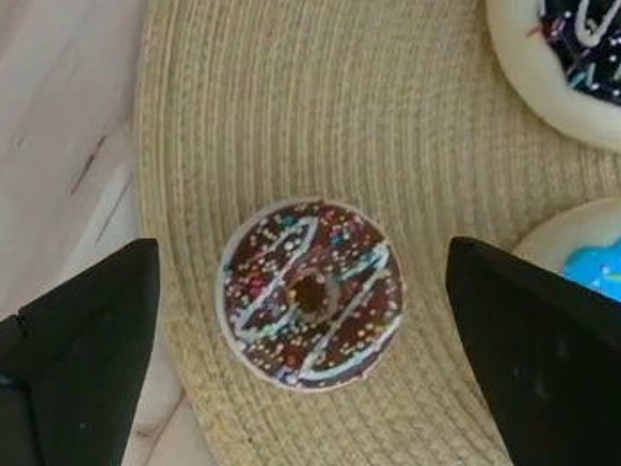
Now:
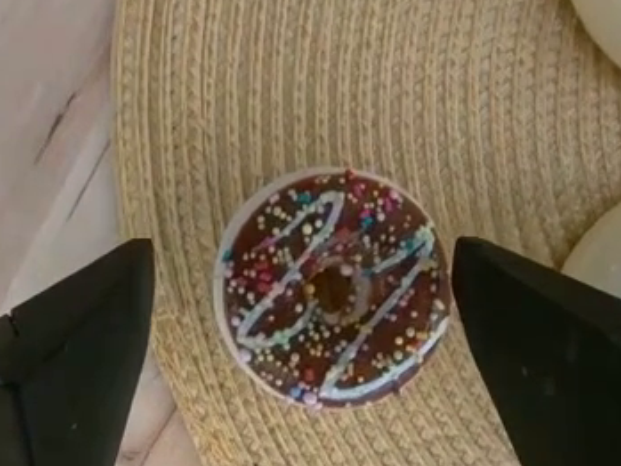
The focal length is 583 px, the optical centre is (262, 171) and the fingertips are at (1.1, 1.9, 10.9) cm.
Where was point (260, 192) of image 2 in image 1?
[252, 217]
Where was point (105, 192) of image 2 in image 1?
[128, 218]
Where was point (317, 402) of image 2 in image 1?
[297, 382]
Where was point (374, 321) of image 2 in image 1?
[342, 318]
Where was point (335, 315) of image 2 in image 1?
[312, 315]
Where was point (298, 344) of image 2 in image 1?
[282, 336]
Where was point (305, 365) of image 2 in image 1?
[287, 352]
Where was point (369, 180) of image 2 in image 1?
[337, 207]
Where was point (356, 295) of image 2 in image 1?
[328, 298]
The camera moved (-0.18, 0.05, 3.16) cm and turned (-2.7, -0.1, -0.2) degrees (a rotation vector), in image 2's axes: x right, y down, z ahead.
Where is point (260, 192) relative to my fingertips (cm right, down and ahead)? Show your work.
Match in image 1: (252, 217)
Lens distortion: small
With the camera's turn undone = (252, 217) rotated by (2.7, 0.1, 0.2) degrees = (253, 189)
Disparity in x = 253 - 260 = -7 px, too small to triangulate
Estimated depth ~ 11.6 cm
Right of the camera = (x - centre x) * depth / focal length = (260 - 262) * 11.6 / 583 = 0.0 cm
Down from the camera = (y - centre y) * depth / focal length = (192 - 171) * 11.6 / 583 = 0.4 cm
From the fingertips = (right, down, depth) - fingertips = (0.0, 0.4, 11.6) - (1.1, 1.9, 10.9) = (-1.1, -1.5, 0.7) cm
Between the fingers? maybe
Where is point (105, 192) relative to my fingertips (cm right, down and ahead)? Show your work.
Match in image 1: (128, 218)
Lens distortion: small
With the camera's turn undone = (128, 218) rotated by (2.7, 0.1, 0.2) degrees = (129, 190)
Disparity in x = 129 - 105 = 24 px
Pixels from centre = 129 - 262 = -133 px
Depth = (focal length * move right - pixels from centre * move ahead) / disparity = (583 * (-0.18) - (-133) * 3.16) / 24 = (-104.94 - (-420.28)) / 24 = 315.34 / 24 = 13.1 cm
Right of the camera = (x - centre x) * depth / focal length = (105 - 262) * 13.1 / 583 = -3.5 cm
Down from the camera = (y - centre y) * depth / focal length = (192 - 171) * 13.1 / 583 = 0.5 cm
From the fingertips = (right, down, depth) - fingertips = (-3.5, 0.5, 13.1) - (1.1, 1.9, 10.9) = (-4.6, -1.4, 2.2) cm
Between the fingers? no
